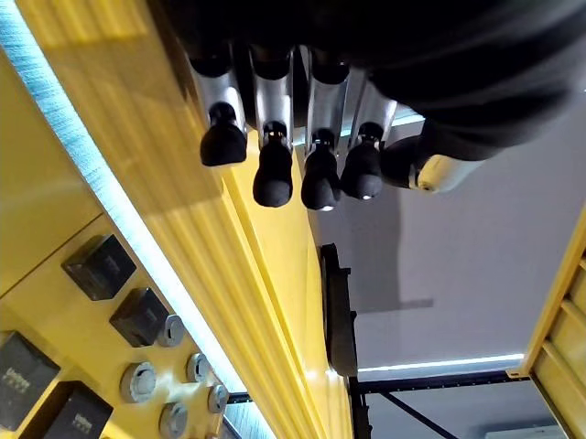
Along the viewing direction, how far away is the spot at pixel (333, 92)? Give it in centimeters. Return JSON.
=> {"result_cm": 9}
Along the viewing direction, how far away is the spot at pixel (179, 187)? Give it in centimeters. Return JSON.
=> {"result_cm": 12}
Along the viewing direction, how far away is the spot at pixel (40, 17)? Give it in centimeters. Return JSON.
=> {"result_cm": 9}
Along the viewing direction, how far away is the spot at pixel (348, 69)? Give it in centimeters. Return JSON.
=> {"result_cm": 9}
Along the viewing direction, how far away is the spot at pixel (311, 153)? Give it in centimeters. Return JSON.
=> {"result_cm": 10}
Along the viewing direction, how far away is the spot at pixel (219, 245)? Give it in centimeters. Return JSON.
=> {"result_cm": 14}
